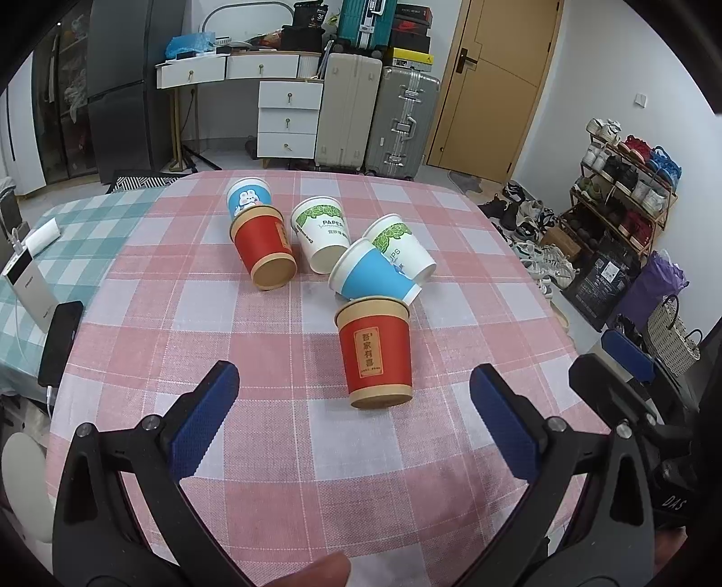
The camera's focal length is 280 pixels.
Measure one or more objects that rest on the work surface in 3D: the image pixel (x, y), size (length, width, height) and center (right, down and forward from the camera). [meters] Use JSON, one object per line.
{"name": "red paper cup", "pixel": [374, 333], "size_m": [0.082, 0.060, 0.070], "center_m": [0.008, 0.059, 0.239]}

